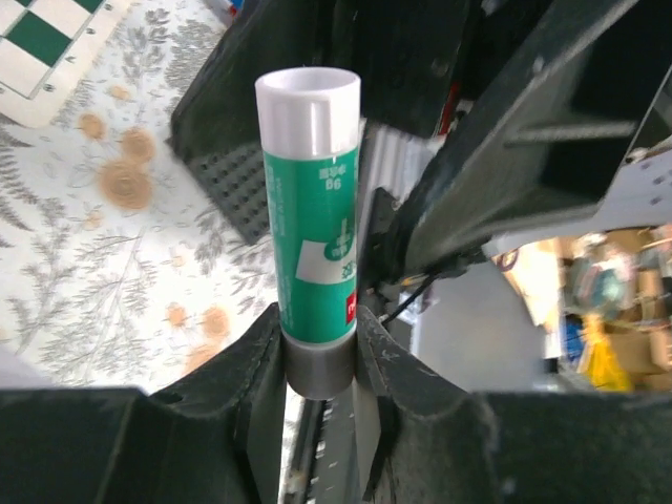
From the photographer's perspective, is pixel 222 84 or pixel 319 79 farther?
pixel 222 84

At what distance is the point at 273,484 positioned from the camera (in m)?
0.102

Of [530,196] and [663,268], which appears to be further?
[663,268]

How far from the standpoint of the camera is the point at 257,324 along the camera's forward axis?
0.118 meters

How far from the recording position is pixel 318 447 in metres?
0.445

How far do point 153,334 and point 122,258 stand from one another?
66 millimetres

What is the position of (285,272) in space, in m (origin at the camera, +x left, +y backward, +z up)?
(0.012, -0.102, -0.005)

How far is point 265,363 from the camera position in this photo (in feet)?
0.304

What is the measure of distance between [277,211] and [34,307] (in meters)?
0.297

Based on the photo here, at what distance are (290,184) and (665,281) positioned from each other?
4100 millimetres

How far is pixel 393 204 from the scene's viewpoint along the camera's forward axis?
2.054ft

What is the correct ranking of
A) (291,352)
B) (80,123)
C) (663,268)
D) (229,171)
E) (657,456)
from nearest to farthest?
(657,456)
(291,352)
(80,123)
(229,171)
(663,268)

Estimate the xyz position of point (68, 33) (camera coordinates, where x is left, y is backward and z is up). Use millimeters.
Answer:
(228, -378, 187)

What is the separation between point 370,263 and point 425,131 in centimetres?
39.9

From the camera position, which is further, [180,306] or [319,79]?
[180,306]

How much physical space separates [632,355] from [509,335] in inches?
106.42

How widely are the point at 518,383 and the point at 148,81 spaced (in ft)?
2.291

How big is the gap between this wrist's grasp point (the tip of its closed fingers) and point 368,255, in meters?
0.415

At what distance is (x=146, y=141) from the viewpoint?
0.404m

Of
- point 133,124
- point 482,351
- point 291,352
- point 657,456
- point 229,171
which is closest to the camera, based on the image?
point 657,456

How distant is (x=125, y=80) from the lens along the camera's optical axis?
0.405 metres

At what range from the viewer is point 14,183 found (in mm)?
322

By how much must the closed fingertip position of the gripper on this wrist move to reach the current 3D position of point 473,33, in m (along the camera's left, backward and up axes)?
(-0.050, -0.001, 0.093)

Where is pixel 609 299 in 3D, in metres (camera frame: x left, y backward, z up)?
(-1.642, -2.723, -0.288)

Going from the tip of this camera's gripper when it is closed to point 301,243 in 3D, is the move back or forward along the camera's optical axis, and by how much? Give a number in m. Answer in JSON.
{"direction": "back", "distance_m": 0.054}

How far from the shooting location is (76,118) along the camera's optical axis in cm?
36.5

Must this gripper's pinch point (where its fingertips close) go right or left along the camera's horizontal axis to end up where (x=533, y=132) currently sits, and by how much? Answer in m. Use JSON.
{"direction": "right", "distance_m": 0.050}
